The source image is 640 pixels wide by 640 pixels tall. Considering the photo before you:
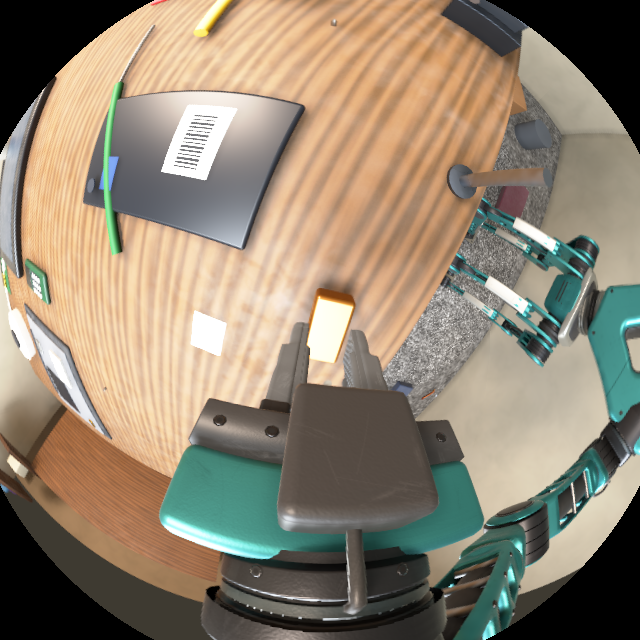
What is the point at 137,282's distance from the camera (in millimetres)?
239

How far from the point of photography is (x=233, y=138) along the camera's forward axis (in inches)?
6.24

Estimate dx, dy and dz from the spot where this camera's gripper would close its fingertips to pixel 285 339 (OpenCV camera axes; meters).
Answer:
(-0.051, 0.009, 0.126)

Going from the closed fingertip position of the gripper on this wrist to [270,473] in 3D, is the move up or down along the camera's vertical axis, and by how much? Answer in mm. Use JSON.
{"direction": "down", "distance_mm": 25}

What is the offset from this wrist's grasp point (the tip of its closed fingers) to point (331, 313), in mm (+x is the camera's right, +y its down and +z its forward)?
(7, -23, 75)

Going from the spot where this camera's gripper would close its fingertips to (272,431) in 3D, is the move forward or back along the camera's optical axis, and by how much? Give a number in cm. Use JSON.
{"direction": "back", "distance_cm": 9.6}

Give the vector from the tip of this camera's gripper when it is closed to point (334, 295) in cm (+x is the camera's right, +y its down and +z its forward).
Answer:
(1.1, -4.3, 7.6)

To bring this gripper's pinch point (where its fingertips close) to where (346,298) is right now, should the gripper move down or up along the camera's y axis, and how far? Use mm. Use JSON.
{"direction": "up", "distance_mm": 40}

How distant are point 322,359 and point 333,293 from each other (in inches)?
3.20

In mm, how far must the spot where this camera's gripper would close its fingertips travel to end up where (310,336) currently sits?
90

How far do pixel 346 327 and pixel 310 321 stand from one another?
0.133ft

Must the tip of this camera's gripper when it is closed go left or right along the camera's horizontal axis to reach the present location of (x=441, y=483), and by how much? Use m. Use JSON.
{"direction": "right", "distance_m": 0.033}

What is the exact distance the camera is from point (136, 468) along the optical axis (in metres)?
0.785

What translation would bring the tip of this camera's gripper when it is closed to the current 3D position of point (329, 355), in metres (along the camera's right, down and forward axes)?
(0.006, 0.026, 0.101)

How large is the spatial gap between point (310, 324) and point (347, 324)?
1.62 inches

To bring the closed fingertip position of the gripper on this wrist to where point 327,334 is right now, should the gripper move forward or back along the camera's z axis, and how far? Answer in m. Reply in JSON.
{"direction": "forward", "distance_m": 0.087}

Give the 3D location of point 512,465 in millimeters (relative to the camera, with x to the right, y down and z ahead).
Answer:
(982, 742, 610)

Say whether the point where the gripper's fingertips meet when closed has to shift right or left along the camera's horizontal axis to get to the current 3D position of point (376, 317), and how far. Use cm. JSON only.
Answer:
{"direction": "right", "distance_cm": 6.7}

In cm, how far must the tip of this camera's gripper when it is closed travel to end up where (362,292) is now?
11.7

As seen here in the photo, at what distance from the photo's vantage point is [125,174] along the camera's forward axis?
0.156 metres
